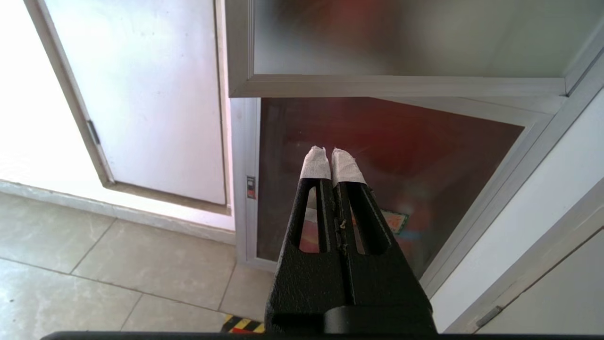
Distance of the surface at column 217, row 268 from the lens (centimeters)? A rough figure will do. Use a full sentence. The surface at column 217, row 268 sits 131 cm from the camera.
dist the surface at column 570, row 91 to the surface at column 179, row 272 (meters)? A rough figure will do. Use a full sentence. Taking depth into account, the surface at column 570, row 91 and the surface at column 179, row 272 are 1.37 m apart.
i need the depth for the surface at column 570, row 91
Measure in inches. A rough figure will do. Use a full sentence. In this image, the depth of the surface at column 570, row 91 is roughly 22 in.
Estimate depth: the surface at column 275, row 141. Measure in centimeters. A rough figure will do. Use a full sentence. The depth of the surface at column 275, row 141 is 77 cm.
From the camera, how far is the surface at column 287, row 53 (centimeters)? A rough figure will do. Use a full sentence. The surface at column 287, row 53 appears at a camera distance of 40 cm.
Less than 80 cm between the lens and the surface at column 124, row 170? no
